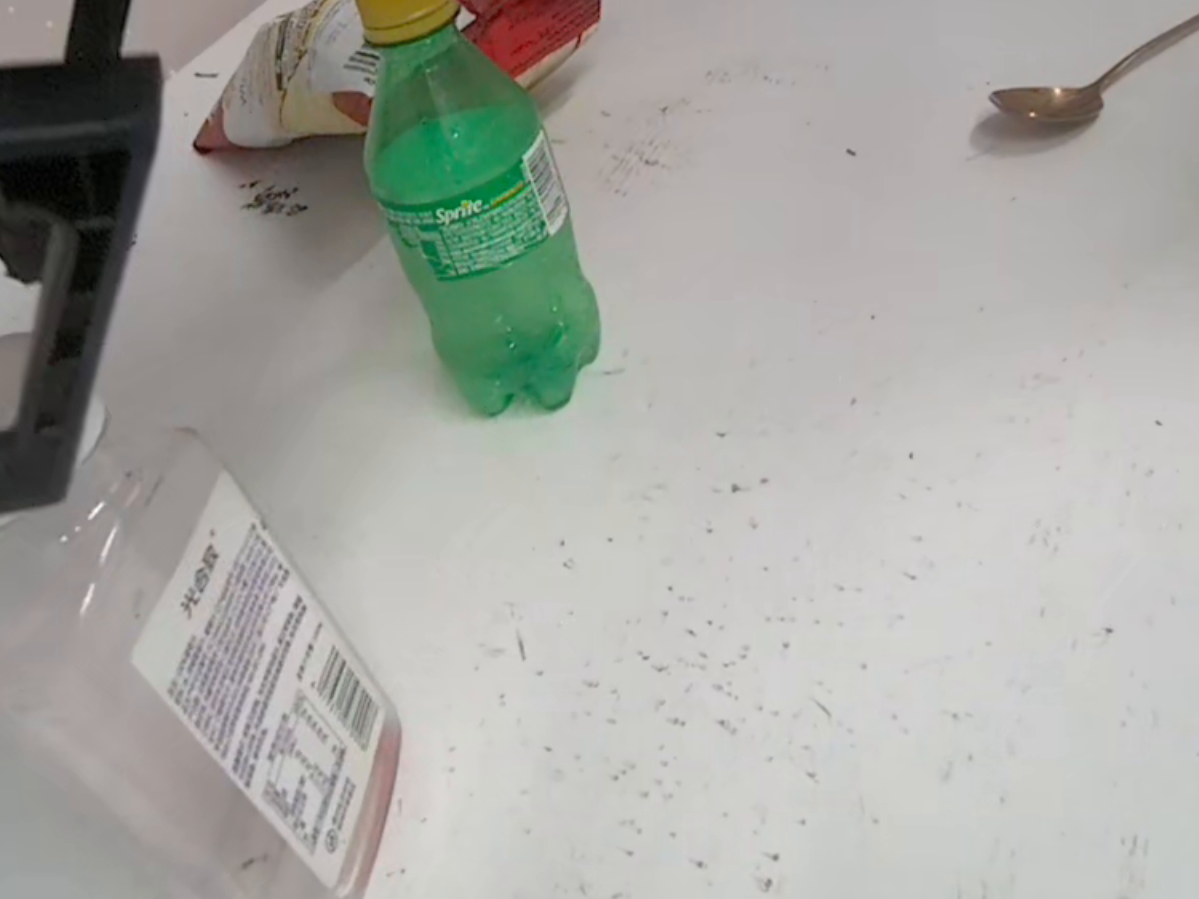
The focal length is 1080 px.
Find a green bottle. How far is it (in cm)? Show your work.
Location: (481, 229)
Edges: (383, 214), (553, 157)
Span in pixels = √((553 − 383)² + (214 − 157)²) = 179 px
True span ≈ 6.0 cm
Depth = focal length × true span / span in pixels = 1080 × 6.0 / 179 = 36.2 cm
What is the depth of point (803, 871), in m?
0.265
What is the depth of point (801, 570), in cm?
33.0
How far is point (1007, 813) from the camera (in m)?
0.263
